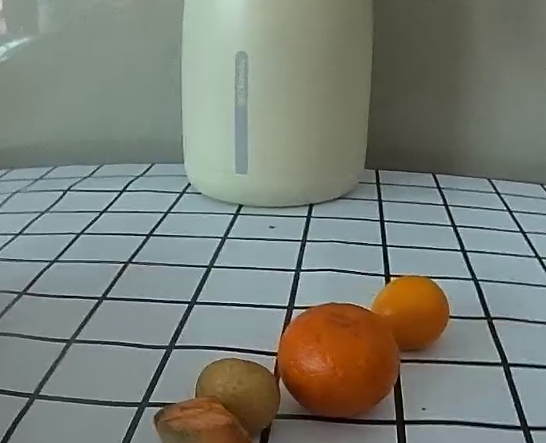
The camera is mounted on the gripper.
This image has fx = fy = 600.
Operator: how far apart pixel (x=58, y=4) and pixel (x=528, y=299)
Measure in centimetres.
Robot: 47.3 centimeters
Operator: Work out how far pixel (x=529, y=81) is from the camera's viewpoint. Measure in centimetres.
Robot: 48.2 centimeters
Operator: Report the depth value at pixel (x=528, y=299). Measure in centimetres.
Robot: 28.7 centimeters
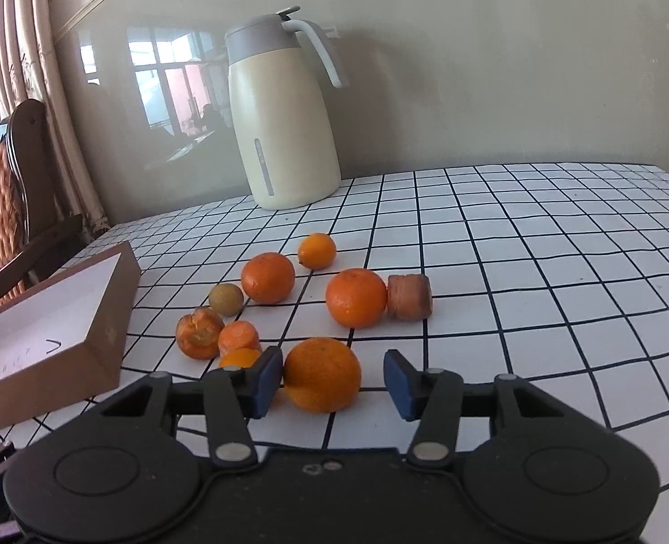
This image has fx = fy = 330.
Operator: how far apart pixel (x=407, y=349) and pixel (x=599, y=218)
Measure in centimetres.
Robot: 26.4 centimeters
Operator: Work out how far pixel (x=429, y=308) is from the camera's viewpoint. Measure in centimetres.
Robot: 19.8 centimeters
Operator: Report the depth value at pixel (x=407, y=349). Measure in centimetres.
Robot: 19.1 centimeters
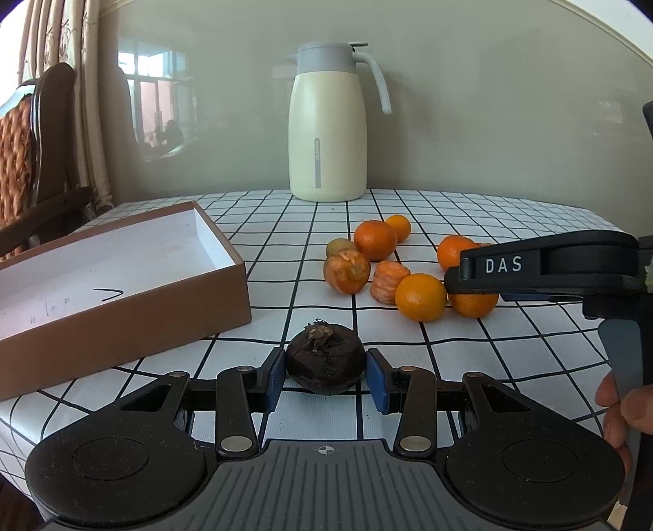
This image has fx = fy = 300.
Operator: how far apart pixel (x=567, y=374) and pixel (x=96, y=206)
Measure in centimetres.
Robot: 88.6 centimeters
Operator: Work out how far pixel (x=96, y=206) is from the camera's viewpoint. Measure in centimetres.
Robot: 58.2 centimeters
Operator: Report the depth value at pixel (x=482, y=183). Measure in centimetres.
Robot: 57.6 centimeters
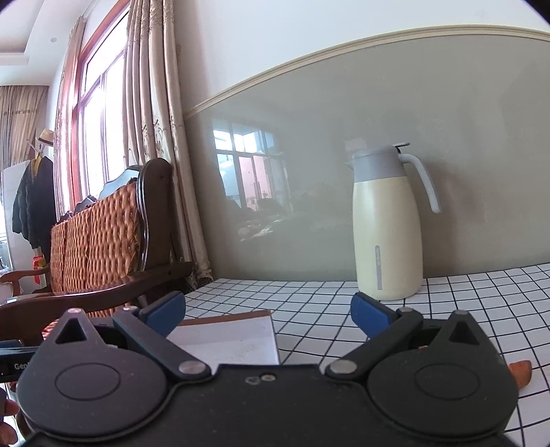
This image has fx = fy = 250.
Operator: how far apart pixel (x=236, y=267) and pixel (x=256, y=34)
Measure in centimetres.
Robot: 73.7 centimeters
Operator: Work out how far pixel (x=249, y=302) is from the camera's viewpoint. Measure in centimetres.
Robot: 54.0 centimeters
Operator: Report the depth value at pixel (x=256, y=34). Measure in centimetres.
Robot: 61.8 centimeters
